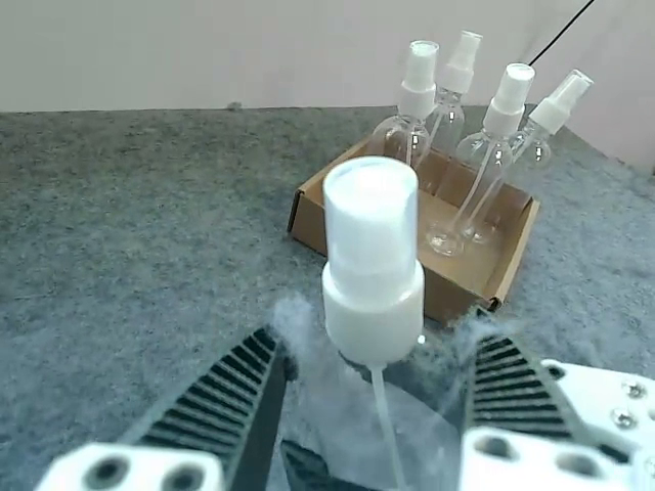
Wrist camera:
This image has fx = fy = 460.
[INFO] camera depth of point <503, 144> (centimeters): 31.8
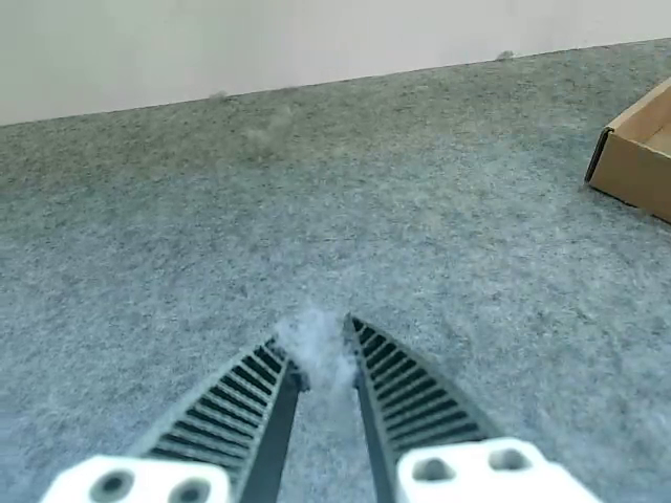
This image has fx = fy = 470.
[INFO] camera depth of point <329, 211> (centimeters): 30.7
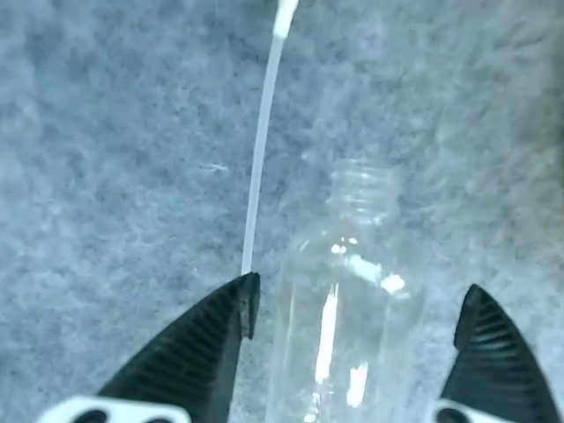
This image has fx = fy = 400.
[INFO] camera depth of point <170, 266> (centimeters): 13.5
